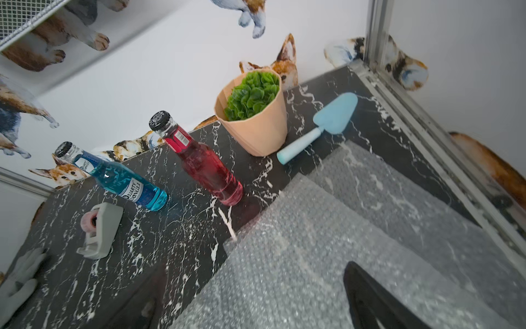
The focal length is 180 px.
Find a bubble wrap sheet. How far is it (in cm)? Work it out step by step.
Position in the image: (413, 217)
Edge pixels: (415, 253), (449, 207)
Span in the image = sqrt((449 - 415)**2 + (253 - 207)**2) = 57 px
True span ~ 7.7 cm
Distance = focal length * true span / span in the image = 180 * 7.7 / 57 = 24.3 cm
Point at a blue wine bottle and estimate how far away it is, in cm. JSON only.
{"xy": [114, 176], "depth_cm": 35.2}
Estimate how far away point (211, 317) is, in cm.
29.3
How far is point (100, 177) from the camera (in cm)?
34.2
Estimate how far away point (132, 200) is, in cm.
39.7
